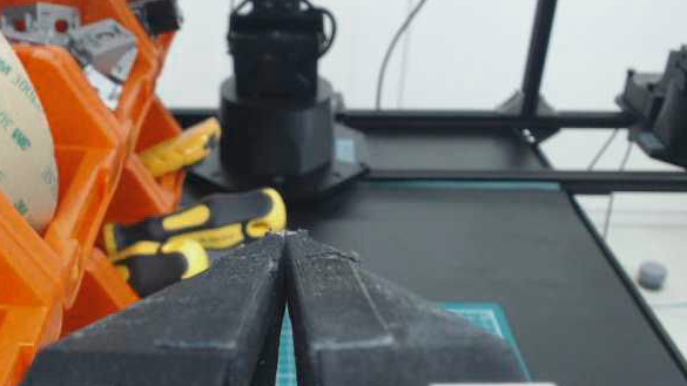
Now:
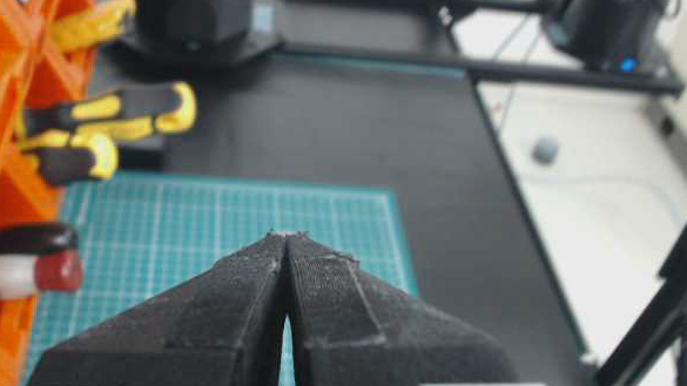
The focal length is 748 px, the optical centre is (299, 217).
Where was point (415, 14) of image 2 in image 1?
[498, 136]
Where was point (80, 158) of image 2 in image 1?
[172, 263]
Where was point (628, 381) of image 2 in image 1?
out of view
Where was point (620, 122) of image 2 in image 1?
out of view
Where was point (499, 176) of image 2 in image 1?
[612, 283]
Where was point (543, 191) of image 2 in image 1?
hidden
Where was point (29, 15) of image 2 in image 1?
[118, 119]
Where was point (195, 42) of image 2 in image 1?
[280, 176]
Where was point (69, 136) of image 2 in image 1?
[160, 245]
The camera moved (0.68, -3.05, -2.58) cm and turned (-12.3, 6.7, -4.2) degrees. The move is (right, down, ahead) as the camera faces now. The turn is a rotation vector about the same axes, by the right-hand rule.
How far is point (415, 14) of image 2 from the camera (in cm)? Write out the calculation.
In image 1: (498, 136)
Lens distortion: small
Without the rotation = (498, 136) rotated by (12.3, -6.7, 4.2) degrees = (425, -17)
Parallax in y = -17 - 14 = -31 px
Pixels from centre = -17 - 217 = -234 px
Depth = (focal length * move down - pixels from centre * move ahead) / parallax = (748 * (-3.05) - (-234) * (-2.58)) / (-31) = (-2281.4 - 603.72) / (-31) = -2885.12 / (-31) = 93.1 cm
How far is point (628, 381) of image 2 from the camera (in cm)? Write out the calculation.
In image 1: out of view, so can't triangulate
Estimated depth: about 52.4 cm
